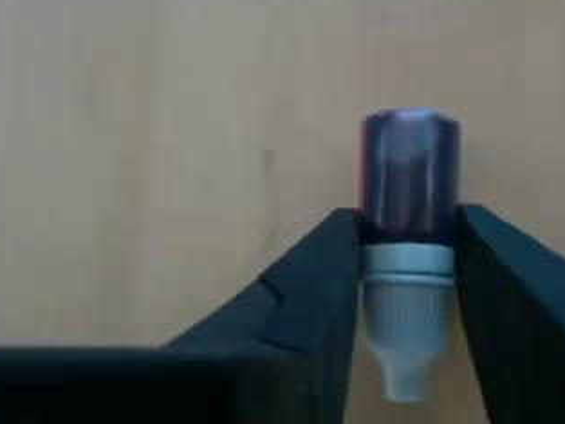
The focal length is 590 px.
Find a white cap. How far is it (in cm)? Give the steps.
Position in the image: (407, 266)
Edge pixels: (407, 244), (407, 401)
Span in the image = 401 - 244 = 157 px
True span ≈ 2.6 cm
Distance = focal length * true span / span in the image = 590 * 2.6 / 157 = 9.8 cm
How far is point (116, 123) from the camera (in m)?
0.132
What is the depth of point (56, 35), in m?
0.142
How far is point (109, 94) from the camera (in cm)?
13.5
